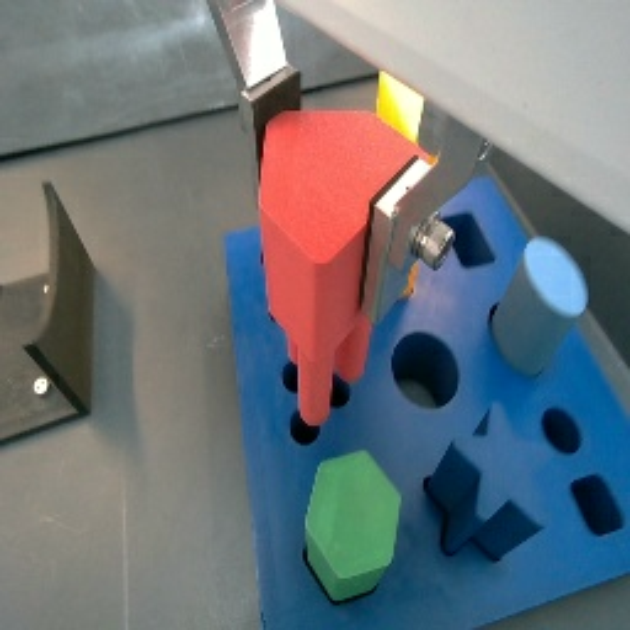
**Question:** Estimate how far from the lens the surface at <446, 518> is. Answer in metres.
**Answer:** 0.204 m

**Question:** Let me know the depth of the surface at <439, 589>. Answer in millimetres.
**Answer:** 191 mm

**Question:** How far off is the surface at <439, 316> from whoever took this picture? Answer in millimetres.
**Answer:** 265 mm

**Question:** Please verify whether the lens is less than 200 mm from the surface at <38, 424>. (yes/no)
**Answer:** No

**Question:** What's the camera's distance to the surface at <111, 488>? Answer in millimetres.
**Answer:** 265 mm

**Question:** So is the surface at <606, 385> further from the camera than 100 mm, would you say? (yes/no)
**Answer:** Yes

